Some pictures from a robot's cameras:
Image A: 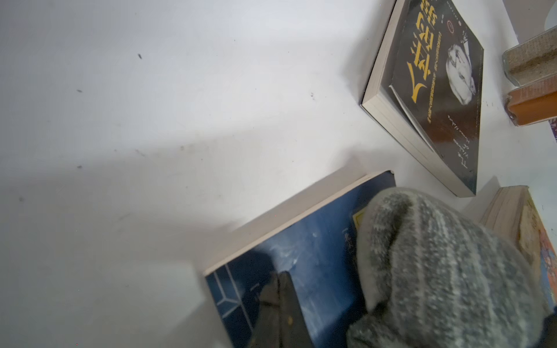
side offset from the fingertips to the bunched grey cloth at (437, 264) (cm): 7.2 right
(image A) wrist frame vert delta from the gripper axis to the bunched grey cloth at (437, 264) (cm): 1.3 up
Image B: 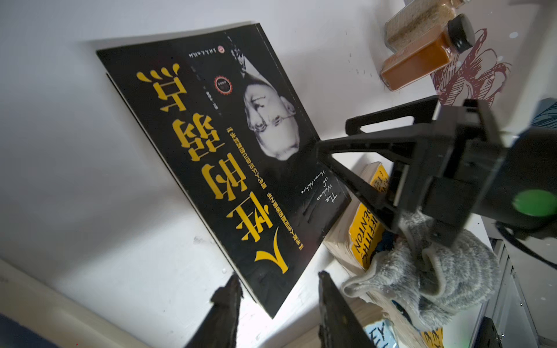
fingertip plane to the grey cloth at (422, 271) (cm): 7.6
